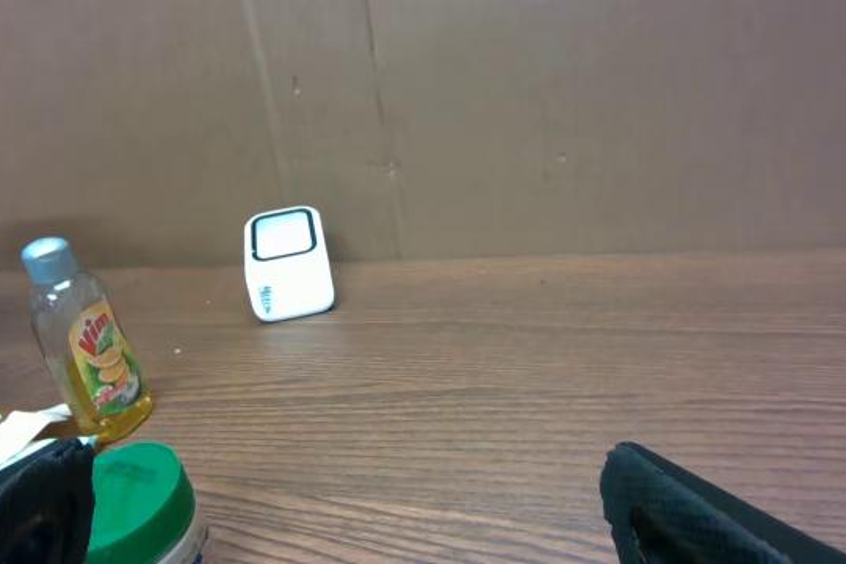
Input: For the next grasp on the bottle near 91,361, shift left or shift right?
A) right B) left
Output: B)
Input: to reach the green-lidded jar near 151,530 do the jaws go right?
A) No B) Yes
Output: A)
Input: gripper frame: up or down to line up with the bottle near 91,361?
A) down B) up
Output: A)
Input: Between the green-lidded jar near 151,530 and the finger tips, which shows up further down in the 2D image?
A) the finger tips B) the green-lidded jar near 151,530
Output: B)
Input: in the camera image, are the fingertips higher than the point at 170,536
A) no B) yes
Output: B)
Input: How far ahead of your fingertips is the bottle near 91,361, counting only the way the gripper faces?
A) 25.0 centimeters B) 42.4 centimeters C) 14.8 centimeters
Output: A)
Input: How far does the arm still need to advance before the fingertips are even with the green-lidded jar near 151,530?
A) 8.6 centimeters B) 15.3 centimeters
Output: A)
